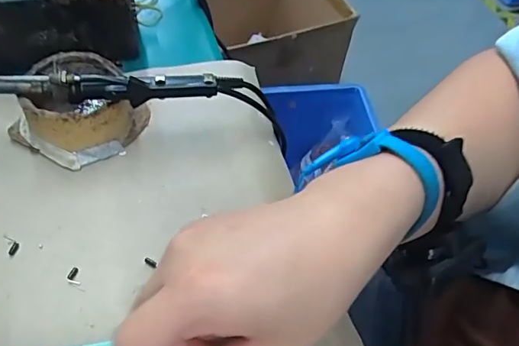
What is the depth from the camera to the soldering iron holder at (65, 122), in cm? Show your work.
Edges: (29, 71), (144, 130)
True size across the view ~ 10.8 cm
Apparent size = sqrt((144 - 29)**2 + (130 - 71)**2) = 129 px
Focal length ~ 450 px
Depth = focal length * true size / apparent size = 450 * 10.8 / 129 = 37.7 cm
